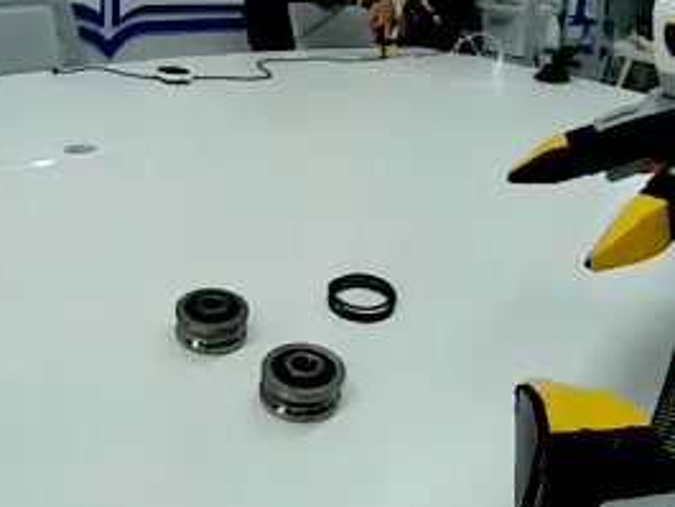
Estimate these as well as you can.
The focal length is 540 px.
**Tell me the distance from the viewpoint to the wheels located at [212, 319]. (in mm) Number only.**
288

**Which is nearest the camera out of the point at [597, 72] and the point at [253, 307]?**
point at [253, 307]

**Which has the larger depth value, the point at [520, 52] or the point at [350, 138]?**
point at [520, 52]

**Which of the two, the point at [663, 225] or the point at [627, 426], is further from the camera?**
point at [663, 225]

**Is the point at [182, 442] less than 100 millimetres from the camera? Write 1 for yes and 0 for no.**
0

